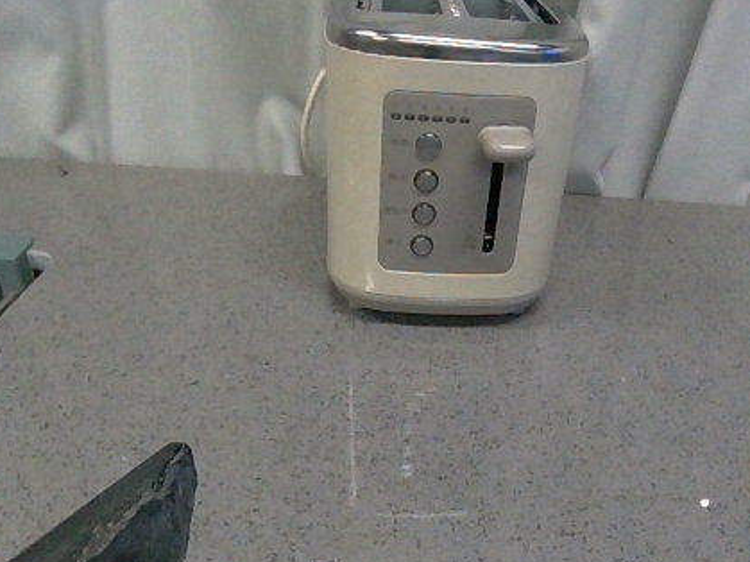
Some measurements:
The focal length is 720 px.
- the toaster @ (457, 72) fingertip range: 33.0 cm
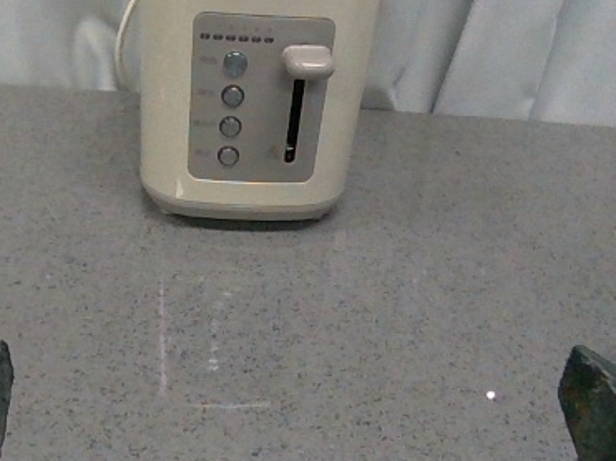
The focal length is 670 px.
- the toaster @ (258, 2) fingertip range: 33.1 cm
